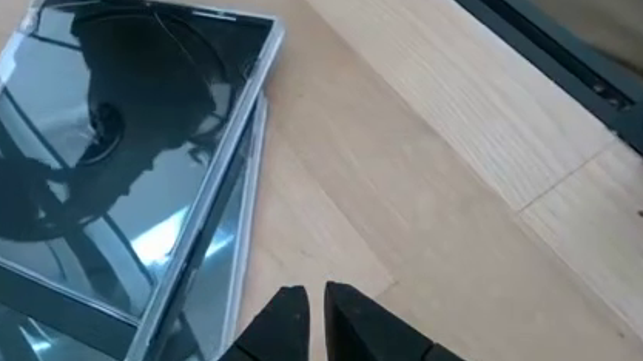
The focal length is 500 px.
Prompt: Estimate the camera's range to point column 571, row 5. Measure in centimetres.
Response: About 19.8 cm.

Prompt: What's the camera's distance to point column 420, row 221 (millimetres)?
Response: About 174 mm.

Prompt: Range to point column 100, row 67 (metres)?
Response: About 0.201 m.

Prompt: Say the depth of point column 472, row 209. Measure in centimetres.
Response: About 17.3 cm.

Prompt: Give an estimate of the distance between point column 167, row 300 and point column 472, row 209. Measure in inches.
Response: About 4.2 in.

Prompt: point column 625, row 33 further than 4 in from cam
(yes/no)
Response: Yes.

